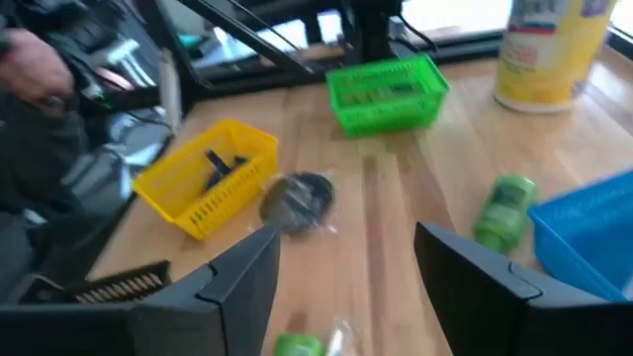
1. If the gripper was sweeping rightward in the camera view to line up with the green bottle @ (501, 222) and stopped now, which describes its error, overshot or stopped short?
Stopped short
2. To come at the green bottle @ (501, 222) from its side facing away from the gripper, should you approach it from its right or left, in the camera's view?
Right
